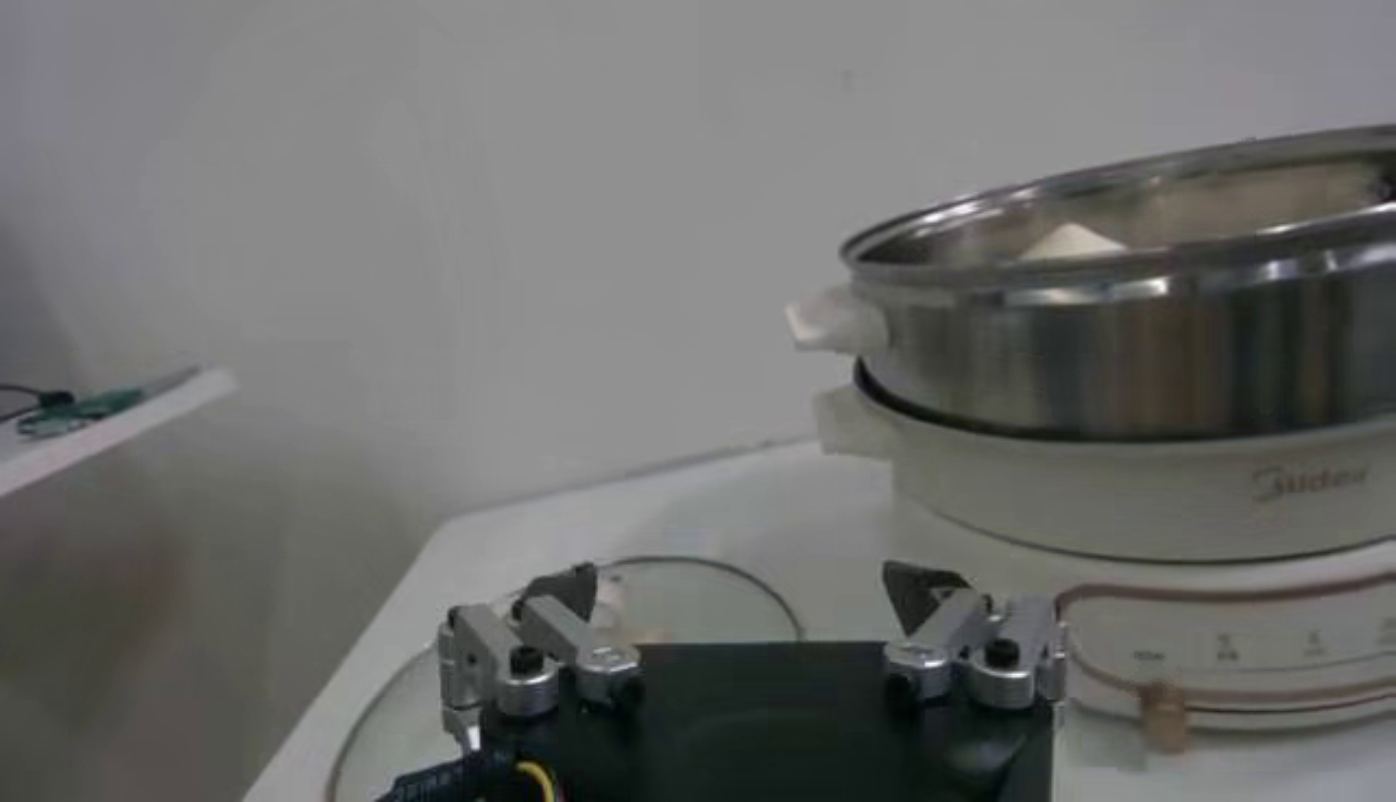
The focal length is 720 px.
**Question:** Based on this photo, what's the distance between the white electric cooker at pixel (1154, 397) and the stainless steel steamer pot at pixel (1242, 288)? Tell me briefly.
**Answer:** I get 0.046m.

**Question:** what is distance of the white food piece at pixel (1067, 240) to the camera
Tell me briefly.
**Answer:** Depth: 0.426m.

